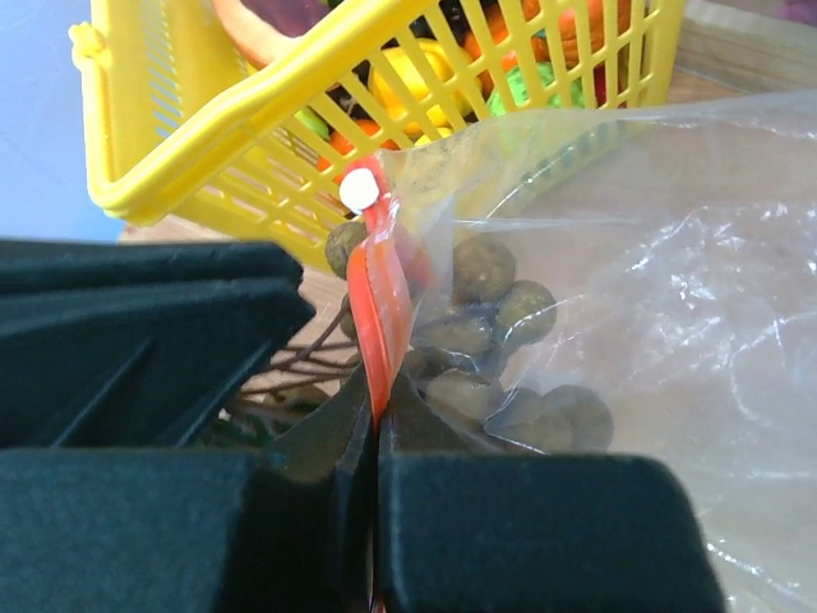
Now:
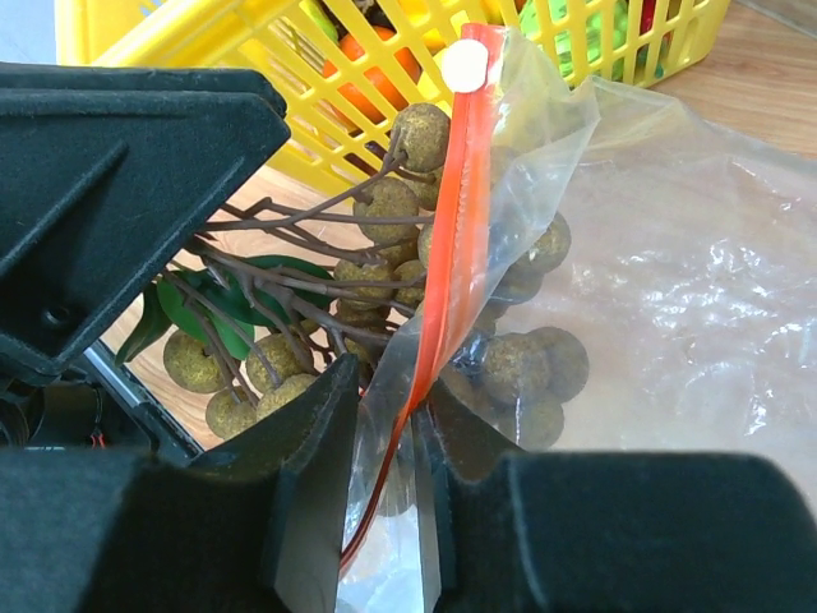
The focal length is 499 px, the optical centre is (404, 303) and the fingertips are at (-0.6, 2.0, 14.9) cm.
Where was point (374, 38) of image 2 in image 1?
[361, 134]
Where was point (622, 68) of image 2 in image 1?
[586, 139]
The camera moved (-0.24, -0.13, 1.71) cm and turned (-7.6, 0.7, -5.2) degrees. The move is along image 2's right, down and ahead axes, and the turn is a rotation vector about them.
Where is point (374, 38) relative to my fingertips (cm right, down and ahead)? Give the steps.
In image 1: (361, 134)
Lens distortion: small, but there's too little parallax to triangulate reliably
Depth ~ 21.9 cm
Right of the camera = (x - centre x) * depth / focal length = (374 - 404) * 21.9 / 499 = -1.3 cm
Down from the camera = (y - centre y) * depth / focal length = (38 - 303) * 21.9 / 499 = -11.6 cm
Offset = (right, down, depth) - fingertips = (-1.3, -11.6, 21.9) - (-0.6, 2.0, 14.9) = (-0.7, -13.6, 7.0) cm
Between the fingers? no
